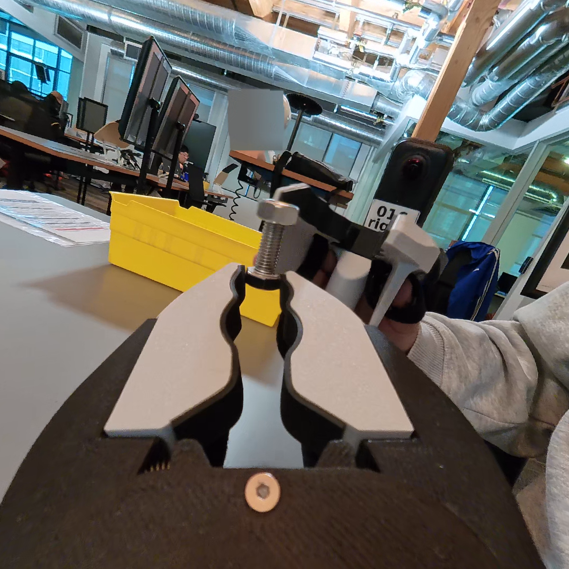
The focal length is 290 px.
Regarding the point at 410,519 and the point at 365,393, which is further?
the point at 365,393

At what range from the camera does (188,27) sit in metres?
4.47

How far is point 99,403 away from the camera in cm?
6.6

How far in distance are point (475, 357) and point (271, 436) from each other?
25.4cm

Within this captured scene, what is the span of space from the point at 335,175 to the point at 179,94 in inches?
34.34

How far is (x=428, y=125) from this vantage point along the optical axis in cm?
259.8

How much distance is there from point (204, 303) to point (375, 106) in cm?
555.1

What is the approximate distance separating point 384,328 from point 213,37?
577.5 centimetres

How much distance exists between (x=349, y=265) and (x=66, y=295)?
30.4 cm

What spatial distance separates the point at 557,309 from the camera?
34.7cm

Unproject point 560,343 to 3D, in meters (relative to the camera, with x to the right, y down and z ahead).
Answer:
(0.294, 0.064, 0.331)

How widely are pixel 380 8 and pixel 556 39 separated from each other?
2.28 meters

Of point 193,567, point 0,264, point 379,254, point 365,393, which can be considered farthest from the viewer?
point 0,264

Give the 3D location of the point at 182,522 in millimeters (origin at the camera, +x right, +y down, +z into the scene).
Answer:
(-16, 38, 44)

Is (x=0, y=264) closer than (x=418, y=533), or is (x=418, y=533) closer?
(x=418, y=533)

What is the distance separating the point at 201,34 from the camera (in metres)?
4.56

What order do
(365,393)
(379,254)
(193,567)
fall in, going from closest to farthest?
(193,567), (365,393), (379,254)

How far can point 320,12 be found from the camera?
418.4 cm

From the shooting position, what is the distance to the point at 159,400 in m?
0.07

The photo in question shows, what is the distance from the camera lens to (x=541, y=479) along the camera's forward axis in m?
0.27

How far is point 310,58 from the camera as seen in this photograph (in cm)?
414.3

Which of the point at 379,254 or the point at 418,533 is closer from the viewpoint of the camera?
the point at 418,533

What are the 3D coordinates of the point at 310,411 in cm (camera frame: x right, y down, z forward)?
(0.6, 3.0, 6.8)
